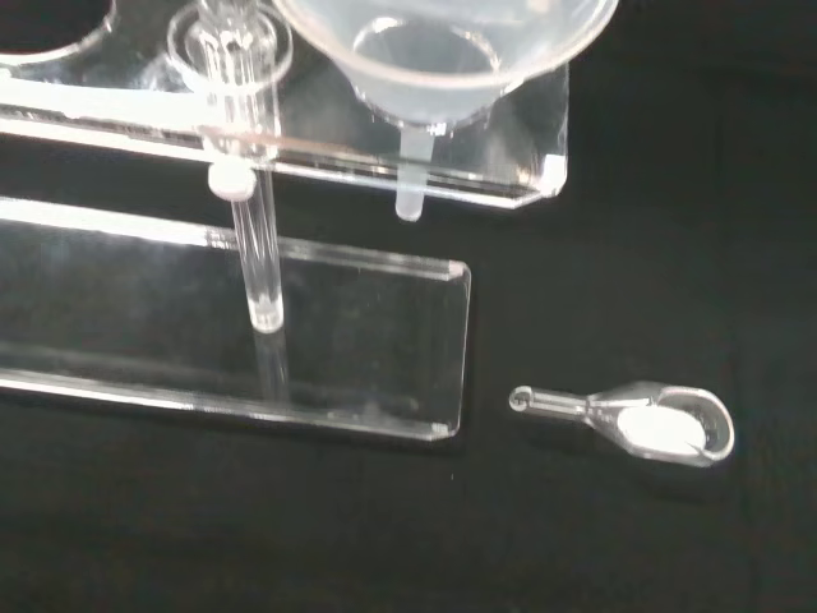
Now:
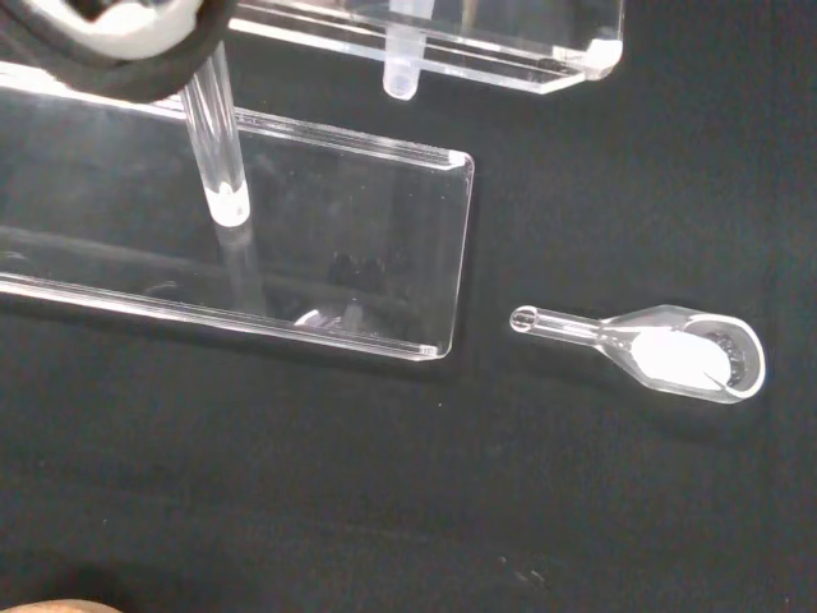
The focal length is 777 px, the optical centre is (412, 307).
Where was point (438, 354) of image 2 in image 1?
[448, 431]
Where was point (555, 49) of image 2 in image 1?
[521, 175]
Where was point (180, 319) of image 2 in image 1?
[226, 412]
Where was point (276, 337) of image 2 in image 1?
[307, 424]
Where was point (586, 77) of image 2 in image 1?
[544, 195]
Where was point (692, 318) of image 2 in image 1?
[665, 391]
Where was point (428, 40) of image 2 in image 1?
[430, 173]
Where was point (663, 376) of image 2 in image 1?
[645, 444]
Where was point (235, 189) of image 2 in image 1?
[272, 300]
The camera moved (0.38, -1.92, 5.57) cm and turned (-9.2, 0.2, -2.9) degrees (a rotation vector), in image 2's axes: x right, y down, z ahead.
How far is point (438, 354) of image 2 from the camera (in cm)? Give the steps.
Match in image 1: (448, 431)
Lens distortion: small
Without the rotation = (448, 431) rotated by (9.2, -0.2, 2.9) degrees = (442, 307)
Parallax in y = 307 - 354 = -47 px
Pixels from centre = 307 - 307 = 0 px
Depth = (focal length * move down - pixels from centre * move ahead) / parallax = (777 * (-1.92) - 0 * 5.57) / (-47) = (-1491.84 - 0) / (-47) = -1491.84 / (-47) = 31.7 cm
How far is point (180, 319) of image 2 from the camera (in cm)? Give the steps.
Match in image 1: (226, 412)
Lens distortion: small
Without the rotation = (226, 412) rotated by (9.2, -0.2, 2.9) degrees = (223, 277)
Parallax in x = 223 - 180 = 43 px
Pixels from centre = 223 - 412 = -189 px
Depth = (focal length * move right - pixels from centre * move ahead) / parallax = (777 * 0.38 - (-189) * 5.57) / 43 = (295.26 - (-1052.73)) / 43 = 1347.99 / 43 = 31.3 cm
